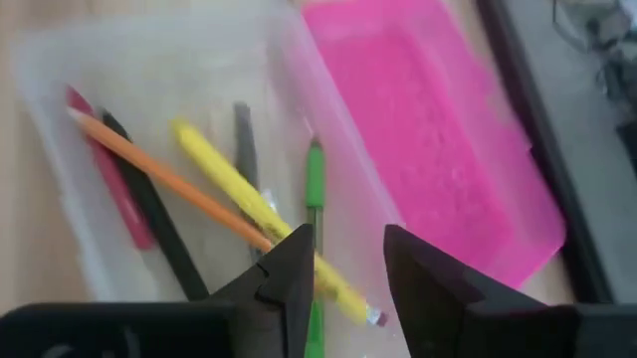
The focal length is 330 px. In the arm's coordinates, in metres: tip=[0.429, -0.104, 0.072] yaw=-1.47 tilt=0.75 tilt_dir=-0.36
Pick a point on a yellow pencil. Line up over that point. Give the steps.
Yellow pencil: pixel (234, 179)
Spot straight below the gripper: (283, 253)
Error right in the image ≈ -0.031 m
Error up in the image ≈ 0.035 m
Image right, in the arm's axes = (cos(yaw), sin(yaw)) = (cos(-1.47), sin(-1.47)) = (0.101, -0.995)
Image up, in the arm's axes = (-sin(yaw), cos(yaw)) = (0.995, 0.101)
Move = error right * image right + error up * image up = -0.031 * (0.101, -0.995) + 0.035 * (0.995, 0.101) = (0.032, 0.034) m
New position = tip + move = (0.429, -0.104) + (0.032, 0.034) = (0.461, -0.070) m
Length of the move = sqrt(0.032^2 + 0.034^2) = 0.047 m
Lined up before the move (within 0.02 m)? 0.047 >= 0.02, so no
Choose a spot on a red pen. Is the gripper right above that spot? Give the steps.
Red pen: pixel (123, 197)
Spot straight below the gripper: (283, 253)
Error right in the image ≈ -0.080 m
Error up in the image ≈ 0.023 m
Image right, in the arm's axes = (cos(yaw), sin(yaw)) = (cos(-1.47), sin(-1.47)) = (0.101, -0.995)
Image up, in the arm's axes = (-sin(yaw), cos(yaw)) = (0.995, 0.101)
Move = error right * image right + error up * image up = -0.080 * (0.101, -0.995) + 0.023 * (0.995, 0.101) = (0.015, 0.082) m
New position = tip + move = (0.429, -0.104) + (0.015, 0.082) = (0.444, -0.022) m
Length of the move = sqrt(0.015^2 + 0.082^2) = 0.083 m
Lined up (within 0.02 m)? 0.083 >= 0.02, so no
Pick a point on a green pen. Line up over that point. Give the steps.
Green pen: pixel (316, 184)
Spot straight below the gripper: (283, 253)
Error right in the image ≈ 0.015 m
Error up in the image ≈ 0.039 m
Image right, in the arm's axes = (cos(yaw), sin(yaw)) = (cos(-1.47), sin(-1.47)) = (0.101, -0.995)
Image up, in the arm's axes = (-sin(yaw), cos(yaw)) = (0.995, 0.101)
Move = error right * image right + error up * image up = 0.015 * (0.101, -0.995) + 0.039 * (0.995, 0.101) = (0.040, -0.011) m
New position = tip + move = (0.429, -0.104) + (0.040, -0.011) = (0.469, -0.115) m
Length of the move = sqrt(0.040^2 + (-0.011)^2) = 0.041 m
Lined up before the move (within 0.02 m)? 0.041 >= 0.02, so no
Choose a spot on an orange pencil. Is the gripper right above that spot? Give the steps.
Orange pencil: pixel (170, 179)
Spot straight below the gripper: (283, 253)
Error right in the image ≈ -0.061 m
Error up in the image ≈ 0.033 m
Image right, in the arm's axes = (cos(yaw), sin(yaw)) = (cos(-1.47), sin(-1.47)) = (0.101, -0.995)
Image up, in the arm's axes = (-sin(yaw), cos(yaw)) = (0.995, 0.101)
Move = error right * image right + error up * image up = -0.061 * (0.101, -0.995) + 0.033 * (0.995, 0.101) = (0.027, 0.064) m
New position = tip + move = (0.429, -0.104) + (0.027, 0.064) = (0.456, -0.040) m
Length of the move = sqrt(0.027^2 + 0.064^2) = 0.069 m
Lined up (within 0.02 m)? 0.069 >= 0.02, so no
